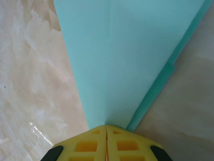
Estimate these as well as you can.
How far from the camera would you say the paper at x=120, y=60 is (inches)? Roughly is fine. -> Roughly 3 in
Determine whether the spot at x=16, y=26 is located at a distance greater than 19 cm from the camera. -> No
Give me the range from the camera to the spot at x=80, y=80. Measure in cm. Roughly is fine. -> Roughly 10 cm
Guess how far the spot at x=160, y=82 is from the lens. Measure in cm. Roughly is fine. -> Roughly 7 cm
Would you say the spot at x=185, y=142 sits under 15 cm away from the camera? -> Yes
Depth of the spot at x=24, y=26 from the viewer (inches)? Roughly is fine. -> Roughly 5 in
